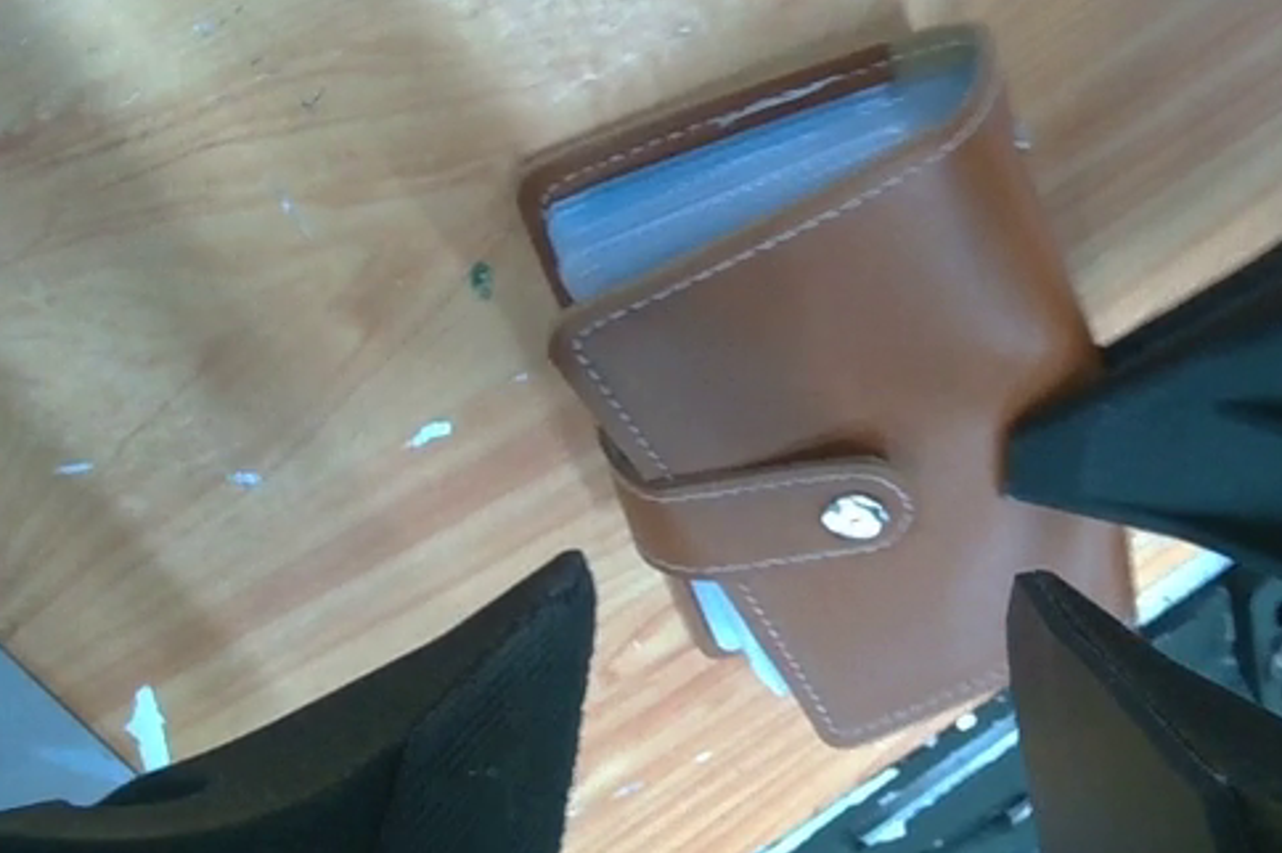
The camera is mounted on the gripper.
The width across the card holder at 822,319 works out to 2.9 inches.
